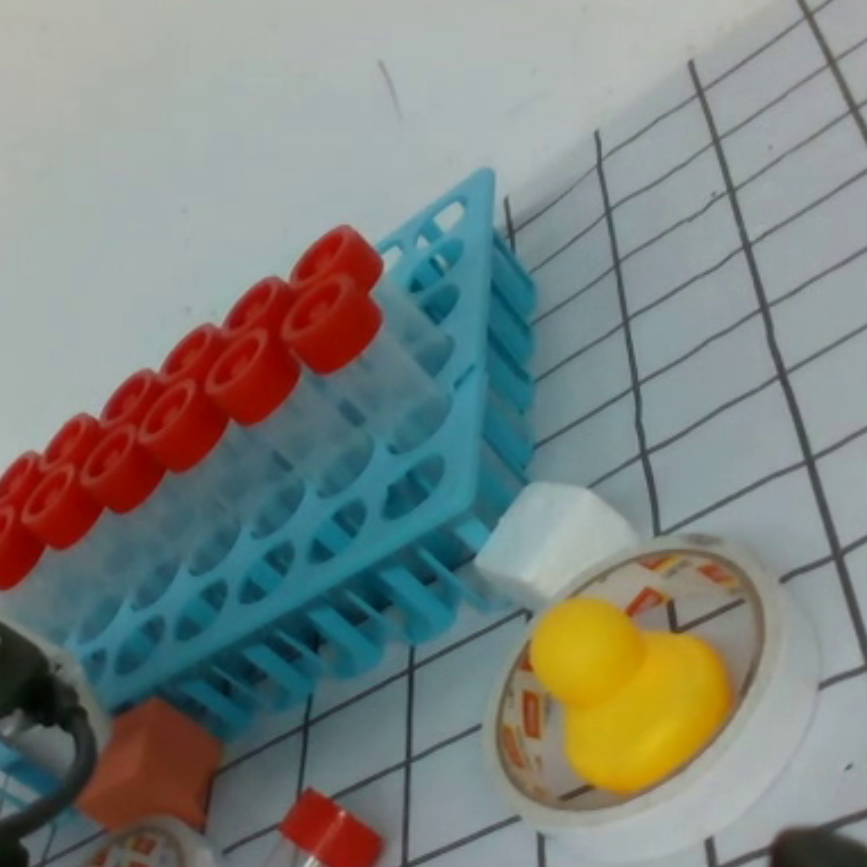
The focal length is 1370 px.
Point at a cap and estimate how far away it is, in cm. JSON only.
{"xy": [321, 827], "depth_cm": 36.5}
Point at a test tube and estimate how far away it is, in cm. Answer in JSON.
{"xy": [259, 384], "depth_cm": 38.3}
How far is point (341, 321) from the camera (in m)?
0.373
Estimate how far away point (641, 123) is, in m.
0.518
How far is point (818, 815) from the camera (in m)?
0.290
